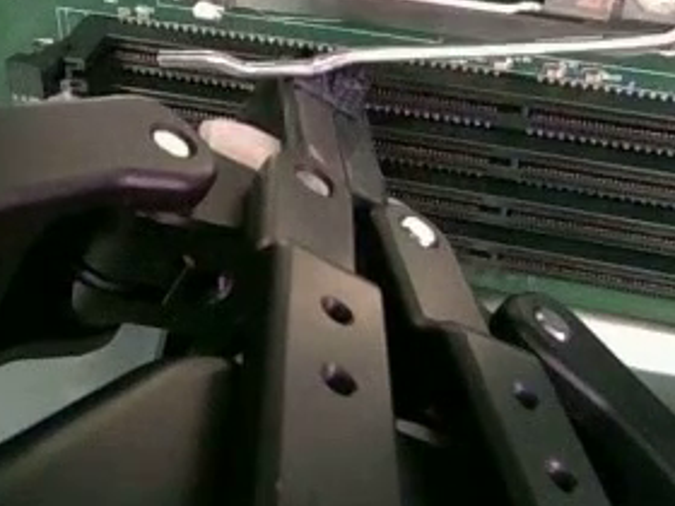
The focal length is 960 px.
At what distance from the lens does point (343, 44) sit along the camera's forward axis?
0.507ft

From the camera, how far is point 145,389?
0.082 meters

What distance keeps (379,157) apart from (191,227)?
6.3 centimetres

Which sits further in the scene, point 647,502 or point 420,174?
point 420,174

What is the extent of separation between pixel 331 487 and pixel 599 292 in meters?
0.116

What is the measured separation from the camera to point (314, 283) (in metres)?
0.097

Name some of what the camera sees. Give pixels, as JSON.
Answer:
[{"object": "thin wire locking lever", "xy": [550, 44]}]

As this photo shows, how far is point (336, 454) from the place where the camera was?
0.076 meters

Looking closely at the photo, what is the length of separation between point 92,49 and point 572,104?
7.8cm

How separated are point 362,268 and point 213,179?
0.023 meters

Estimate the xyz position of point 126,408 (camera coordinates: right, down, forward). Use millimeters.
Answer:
(-18, 13, 79)

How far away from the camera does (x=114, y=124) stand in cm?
10.8

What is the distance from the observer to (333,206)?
4.67 inches

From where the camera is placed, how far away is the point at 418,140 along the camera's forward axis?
16.2cm

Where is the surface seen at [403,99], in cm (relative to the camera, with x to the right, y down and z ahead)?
(1.1, -2.5, 15.8)

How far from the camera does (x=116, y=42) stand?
159 millimetres

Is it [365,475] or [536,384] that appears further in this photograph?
[536,384]

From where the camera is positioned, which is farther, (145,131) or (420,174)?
(420,174)
